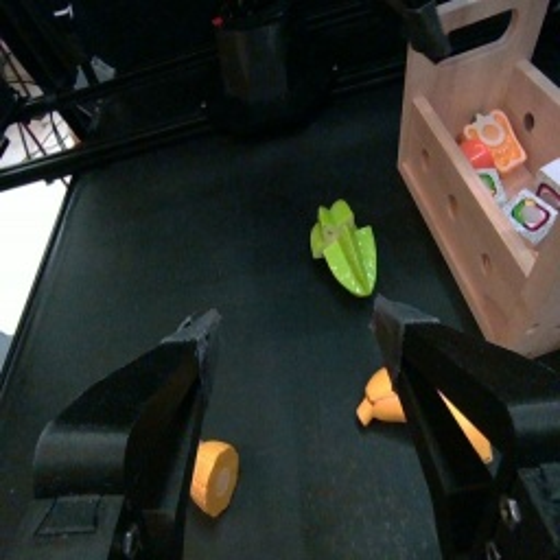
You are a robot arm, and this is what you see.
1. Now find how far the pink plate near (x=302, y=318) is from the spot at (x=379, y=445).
The camera can't see the pink plate from here.
2. What's the z-distance of the spot at (x=182, y=429) from the camera?
About 11.3 cm.
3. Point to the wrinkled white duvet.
I don't see any wrinkled white duvet in this image.
4. The table near (x=197, y=285) is how far from the camera?
Approximately 35.4 cm.
5. What distance is the spot at (x=294, y=353) from the camera at?
The depth is 29.6 cm.
